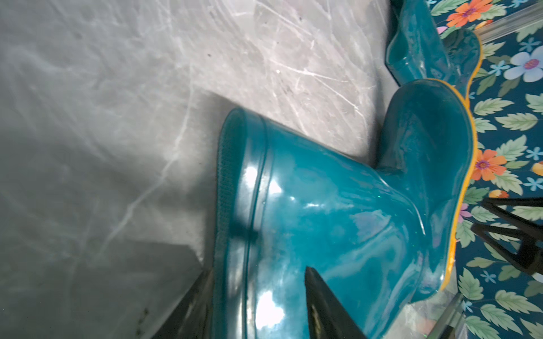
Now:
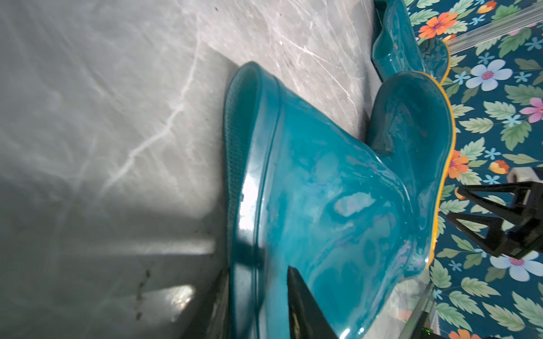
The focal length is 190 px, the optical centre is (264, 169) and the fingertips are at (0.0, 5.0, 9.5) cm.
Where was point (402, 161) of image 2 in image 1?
[414, 178]
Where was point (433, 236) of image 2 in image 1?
[449, 254]
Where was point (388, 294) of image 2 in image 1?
[394, 315]
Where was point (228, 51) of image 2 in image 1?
[222, 93]
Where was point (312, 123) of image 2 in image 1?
[305, 157]
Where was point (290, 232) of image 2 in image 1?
[283, 264]
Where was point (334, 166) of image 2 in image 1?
[333, 194]
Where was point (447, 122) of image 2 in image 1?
[467, 133]
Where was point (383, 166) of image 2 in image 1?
[390, 188]
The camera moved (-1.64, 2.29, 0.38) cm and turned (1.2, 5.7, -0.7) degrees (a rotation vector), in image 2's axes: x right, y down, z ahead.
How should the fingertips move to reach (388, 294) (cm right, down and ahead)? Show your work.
In image 1: (394, 315)
Lens distortion: small
Corrected for the turn = (394, 315) rotated by (-1.2, -5.7, 0.7) degrees = (368, 314)
Shift in x = 368 - 388 = -20 px
Pixels from centre = 368 - 264 = 104 px
Depth = (focal length * move right - pixels from centre * move ahead) / shift = (190 * (-1.64) - 104 * 0.38) / (-20) = (-311.6 - 39.52) / (-20) = -351.12 / (-20) = 17.6 cm
Right of the camera ~ 11.5 cm
Down from the camera ~ 10.9 cm
From the fingertips = (right, down, depth) - fingertips = (11.5, 10.9, 17.6) - (0.0, 5.0, 9.5) = (11.5, 5.9, 8.1) cm
If I closed now, would that point be between the fingertips? no
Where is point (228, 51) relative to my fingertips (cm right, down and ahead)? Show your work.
In image 1: (222, 93)
Lens distortion: small
Corrected for the turn = (222, 93) rotated by (-1.2, -5.7, 0.7) degrees = (203, 95)
Shift in y = 95 - 51 = 44 px
Pixels from centre = 95 - 169 = -74 px
Depth = (focal length * move down - pixels from centre * move ahead) / shift = (190 * 2.29 - (-74) * 0.38) / 44 = (435.1 - (-28.12)) / 44 = 463.22 / 44 = 10.5 cm
Right of the camera ~ -2.0 cm
Down from the camera ~ -6.1 cm
From the fingertips = (right, down, depth) - fingertips = (-2.0, -6.1, 10.5) - (0.0, 5.0, 9.5) = (-2.0, -11.1, 1.0) cm
If I closed now, would that point be between the fingertips? no
